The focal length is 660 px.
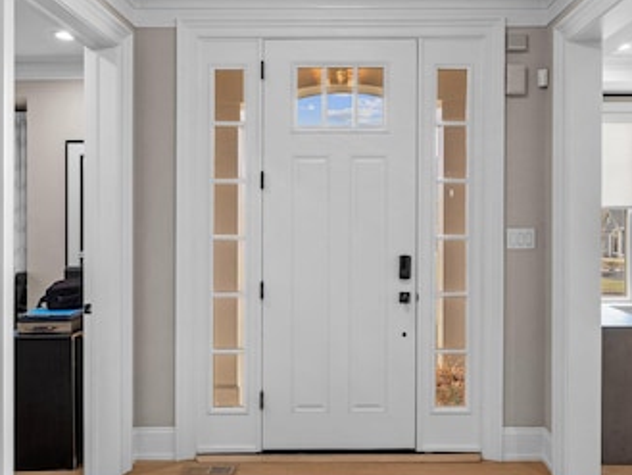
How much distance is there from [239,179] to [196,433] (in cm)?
144

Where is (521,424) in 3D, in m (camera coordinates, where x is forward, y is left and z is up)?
(3.65, -1.16, -1.04)

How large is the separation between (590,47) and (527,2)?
1.60ft

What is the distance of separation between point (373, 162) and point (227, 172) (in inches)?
32.5

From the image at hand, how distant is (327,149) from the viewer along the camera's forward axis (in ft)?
12.1

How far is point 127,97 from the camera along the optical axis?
3.58 metres

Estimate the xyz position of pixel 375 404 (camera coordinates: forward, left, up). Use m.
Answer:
(3.74, -0.34, -0.94)

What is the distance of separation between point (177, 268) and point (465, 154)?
5.64ft

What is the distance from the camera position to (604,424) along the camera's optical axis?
358cm

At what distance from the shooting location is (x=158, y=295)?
373 centimetres

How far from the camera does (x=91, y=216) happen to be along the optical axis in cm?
354

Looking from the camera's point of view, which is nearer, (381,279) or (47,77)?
(381,279)

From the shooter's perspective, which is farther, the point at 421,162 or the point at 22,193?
the point at 22,193

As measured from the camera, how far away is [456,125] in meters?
3.67

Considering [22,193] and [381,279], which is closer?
[381,279]

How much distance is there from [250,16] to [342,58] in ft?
1.82

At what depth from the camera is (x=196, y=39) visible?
370 centimetres

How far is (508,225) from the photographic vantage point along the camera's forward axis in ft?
11.8

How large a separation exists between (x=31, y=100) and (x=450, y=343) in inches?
135

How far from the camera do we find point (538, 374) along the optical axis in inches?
143

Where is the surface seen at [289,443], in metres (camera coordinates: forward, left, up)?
(3.77, 0.14, -1.16)
